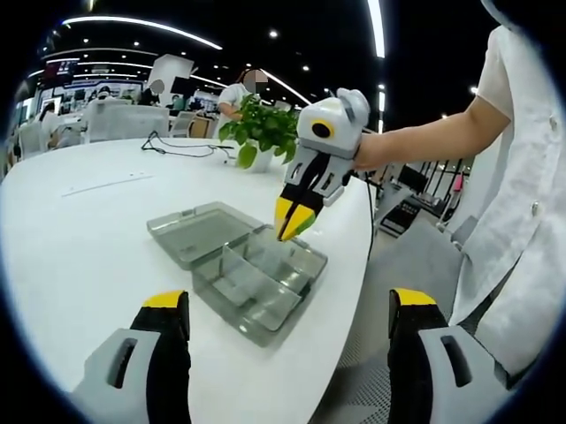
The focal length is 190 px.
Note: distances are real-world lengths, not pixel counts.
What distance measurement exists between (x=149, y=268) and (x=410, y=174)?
11.818 ft

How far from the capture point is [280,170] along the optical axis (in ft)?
3.041

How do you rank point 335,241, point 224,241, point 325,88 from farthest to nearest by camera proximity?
point 325,88 > point 335,241 > point 224,241

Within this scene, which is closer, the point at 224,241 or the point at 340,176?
the point at 340,176

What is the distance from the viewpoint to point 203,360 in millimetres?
123

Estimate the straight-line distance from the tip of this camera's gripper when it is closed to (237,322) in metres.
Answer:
0.099

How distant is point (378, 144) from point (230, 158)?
2.364 feet

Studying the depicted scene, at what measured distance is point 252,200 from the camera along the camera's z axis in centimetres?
49.7

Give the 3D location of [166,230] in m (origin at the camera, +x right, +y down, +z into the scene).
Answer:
(-0.179, 0.030, 0.235)

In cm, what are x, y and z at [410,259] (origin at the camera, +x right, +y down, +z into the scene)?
(22.1, 8.6, 27.1)

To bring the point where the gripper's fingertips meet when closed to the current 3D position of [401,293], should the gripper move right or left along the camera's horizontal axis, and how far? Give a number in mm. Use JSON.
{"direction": "right", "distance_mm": 68}

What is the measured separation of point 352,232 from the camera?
51.2cm

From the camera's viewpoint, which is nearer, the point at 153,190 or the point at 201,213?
the point at 201,213

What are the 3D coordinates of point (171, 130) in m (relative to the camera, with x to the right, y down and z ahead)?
(-1.698, -1.188, 2.159)

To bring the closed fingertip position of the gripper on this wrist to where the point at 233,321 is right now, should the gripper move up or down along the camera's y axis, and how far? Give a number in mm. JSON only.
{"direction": "down", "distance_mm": 62}

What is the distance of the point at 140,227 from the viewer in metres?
0.246

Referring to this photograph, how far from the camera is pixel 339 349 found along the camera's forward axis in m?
0.178

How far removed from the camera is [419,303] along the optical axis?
0.238 ft

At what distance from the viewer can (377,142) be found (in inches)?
9.77

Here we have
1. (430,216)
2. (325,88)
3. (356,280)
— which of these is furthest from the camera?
(325,88)

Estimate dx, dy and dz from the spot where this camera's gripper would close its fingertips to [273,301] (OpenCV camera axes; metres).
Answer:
(-0.021, 0.061, 0.110)

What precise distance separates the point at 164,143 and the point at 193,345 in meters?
0.959

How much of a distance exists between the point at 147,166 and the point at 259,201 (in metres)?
0.396

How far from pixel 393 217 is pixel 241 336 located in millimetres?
3141

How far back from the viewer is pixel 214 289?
16.4 cm

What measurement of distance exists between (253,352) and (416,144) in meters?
0.374
